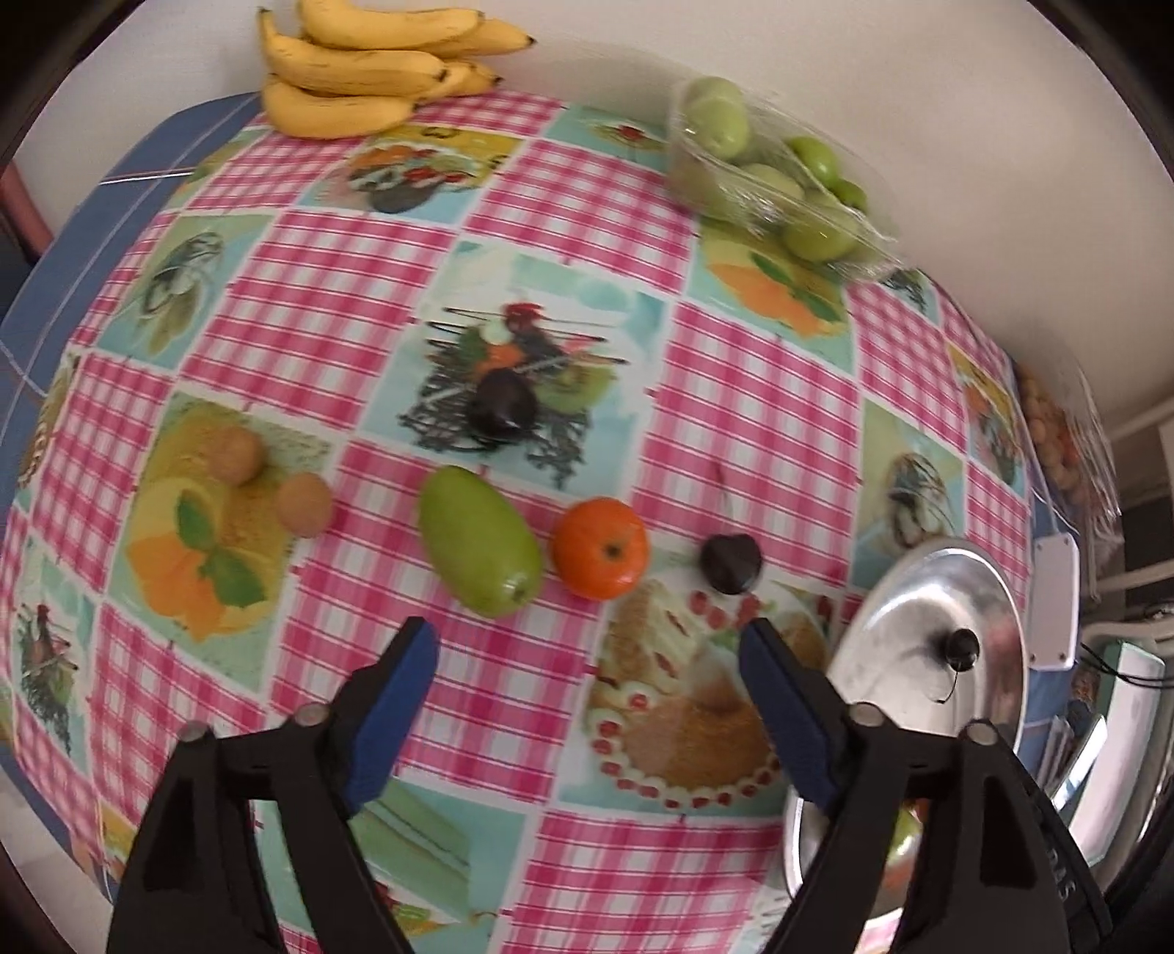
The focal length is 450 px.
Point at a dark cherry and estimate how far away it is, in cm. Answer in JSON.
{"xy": [728, 564], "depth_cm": 17.3}
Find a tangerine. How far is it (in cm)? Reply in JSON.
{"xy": [599, 548], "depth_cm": 15.4}
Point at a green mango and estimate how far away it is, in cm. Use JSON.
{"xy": [476, 550], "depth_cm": 14.3}
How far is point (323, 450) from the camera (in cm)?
17.0
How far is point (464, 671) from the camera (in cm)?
16.2
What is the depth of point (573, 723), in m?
0.165
